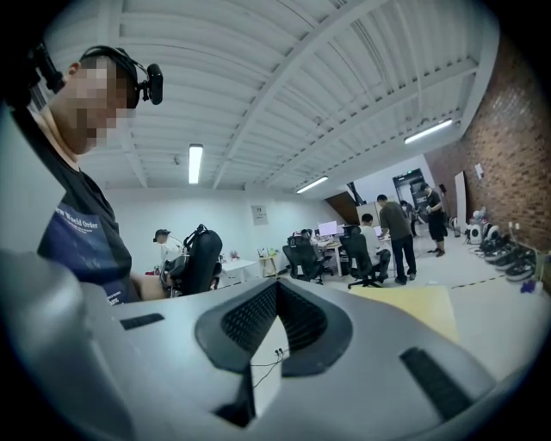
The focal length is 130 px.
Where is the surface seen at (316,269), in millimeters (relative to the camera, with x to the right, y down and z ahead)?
(660, 847, 2035)

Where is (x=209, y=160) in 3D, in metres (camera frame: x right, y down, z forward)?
(-1.342, -1.156, 2.308)

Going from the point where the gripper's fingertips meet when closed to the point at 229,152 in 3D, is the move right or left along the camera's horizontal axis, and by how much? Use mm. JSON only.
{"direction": "left", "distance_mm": 790}

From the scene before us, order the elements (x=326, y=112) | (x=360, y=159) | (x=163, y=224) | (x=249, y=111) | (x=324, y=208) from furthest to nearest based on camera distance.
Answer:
(x=324, y=208) > (x=360, y=159) > (x=163, y=224) > (x=326, y=112) > (x=249, y=111)

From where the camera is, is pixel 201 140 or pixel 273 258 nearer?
pixel 201 140

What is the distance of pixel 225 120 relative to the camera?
4.924ft

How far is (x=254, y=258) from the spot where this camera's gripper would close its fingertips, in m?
3.447

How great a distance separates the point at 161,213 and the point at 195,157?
71.97 inches

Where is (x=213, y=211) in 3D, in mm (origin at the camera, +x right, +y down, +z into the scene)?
(-1594, -173, 3061)

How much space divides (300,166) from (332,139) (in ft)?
4.304

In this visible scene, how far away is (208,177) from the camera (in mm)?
2900

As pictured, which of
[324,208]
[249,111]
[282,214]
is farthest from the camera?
[324,208]

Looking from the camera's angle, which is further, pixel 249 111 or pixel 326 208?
pixel 326 208

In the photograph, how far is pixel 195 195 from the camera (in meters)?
2.895

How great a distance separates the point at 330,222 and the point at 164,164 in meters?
4.084

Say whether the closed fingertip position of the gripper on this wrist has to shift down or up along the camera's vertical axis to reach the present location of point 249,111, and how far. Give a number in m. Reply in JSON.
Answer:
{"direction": "up", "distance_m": 1.426}

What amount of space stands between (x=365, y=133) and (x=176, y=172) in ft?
13.463

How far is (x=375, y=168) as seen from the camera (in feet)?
10.069

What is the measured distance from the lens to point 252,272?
3205 mm

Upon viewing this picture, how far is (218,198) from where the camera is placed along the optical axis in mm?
3212

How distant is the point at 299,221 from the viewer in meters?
4.510

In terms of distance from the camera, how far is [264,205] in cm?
386.9

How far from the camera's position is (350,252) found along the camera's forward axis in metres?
1.644

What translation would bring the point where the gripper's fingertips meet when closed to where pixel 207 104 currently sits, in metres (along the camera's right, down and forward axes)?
(-0.848, -1.448, 1.067)

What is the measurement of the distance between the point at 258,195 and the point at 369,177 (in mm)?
5976

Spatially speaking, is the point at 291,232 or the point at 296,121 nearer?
the point at 296,121

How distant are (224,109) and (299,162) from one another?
1.822 meters
